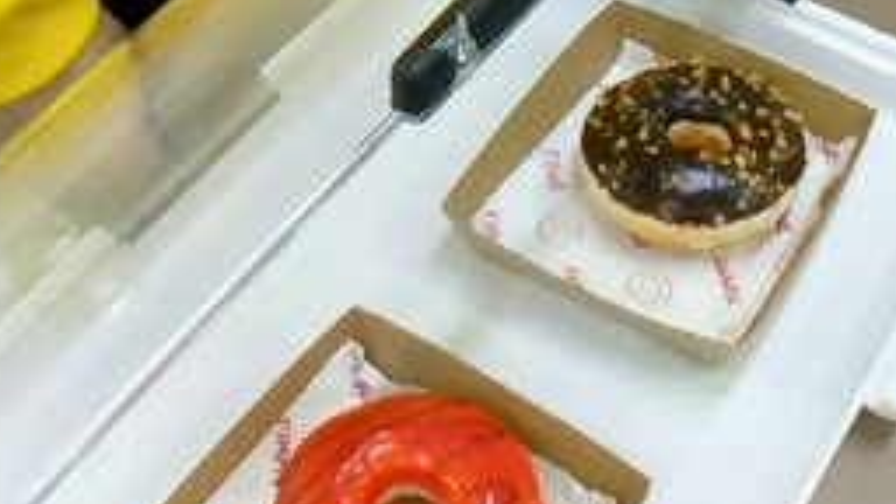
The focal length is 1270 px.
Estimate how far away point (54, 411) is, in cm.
46.6
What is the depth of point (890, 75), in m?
0.553
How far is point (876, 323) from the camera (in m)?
0.486
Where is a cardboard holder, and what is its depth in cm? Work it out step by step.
Position in the image: (834, 113)
Endpoints: (520, 103), (811, 249)
Span in pixels = sqrt((811 - 520)^2 + (249 - 103)^2) = 326 px
Physical span ≈ 13.5 cm
Depth = focal length * physical span / span in pixels = 1270 * 13.5 / 326 = 52.6 cm
